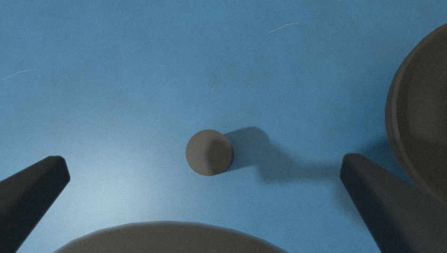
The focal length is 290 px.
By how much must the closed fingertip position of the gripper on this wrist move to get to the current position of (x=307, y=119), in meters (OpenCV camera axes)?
(0.081, -0.022, 0.134)

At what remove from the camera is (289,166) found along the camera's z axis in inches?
9.49

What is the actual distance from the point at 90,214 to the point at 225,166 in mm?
137

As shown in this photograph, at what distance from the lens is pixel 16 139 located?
262 mm

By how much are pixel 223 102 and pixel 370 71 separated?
0.427 ft

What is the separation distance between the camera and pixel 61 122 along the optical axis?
0.261 metres

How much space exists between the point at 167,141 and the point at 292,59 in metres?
0.133

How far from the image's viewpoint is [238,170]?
0.244m

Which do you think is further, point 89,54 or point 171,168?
point 89,54

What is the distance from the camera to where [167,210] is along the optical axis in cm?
24.3

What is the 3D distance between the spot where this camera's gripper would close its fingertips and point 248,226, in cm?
14.5

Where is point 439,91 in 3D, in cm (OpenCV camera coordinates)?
(17.9, -2.9, 23.7)

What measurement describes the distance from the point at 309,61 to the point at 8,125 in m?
0.281

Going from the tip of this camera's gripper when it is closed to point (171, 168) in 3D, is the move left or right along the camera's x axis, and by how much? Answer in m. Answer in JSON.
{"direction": "left", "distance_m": 0.037}

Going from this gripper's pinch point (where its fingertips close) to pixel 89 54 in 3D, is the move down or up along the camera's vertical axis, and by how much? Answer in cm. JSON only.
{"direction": "up", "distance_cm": 8.4}

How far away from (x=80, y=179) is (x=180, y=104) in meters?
0.110

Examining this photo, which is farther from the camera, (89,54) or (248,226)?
(89,54)

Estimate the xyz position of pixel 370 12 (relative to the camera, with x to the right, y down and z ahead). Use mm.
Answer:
(131, -102, 255)

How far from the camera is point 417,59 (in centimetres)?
21.7

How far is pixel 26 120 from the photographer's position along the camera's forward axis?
264 millimetres

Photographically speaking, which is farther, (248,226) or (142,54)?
(142,54)

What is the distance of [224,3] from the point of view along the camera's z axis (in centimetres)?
26.6

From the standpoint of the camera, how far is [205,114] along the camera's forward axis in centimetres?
25.2

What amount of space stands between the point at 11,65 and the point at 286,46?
10.23 inches

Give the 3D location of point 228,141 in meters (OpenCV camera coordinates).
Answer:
(0.003, 0.011, 0.196)
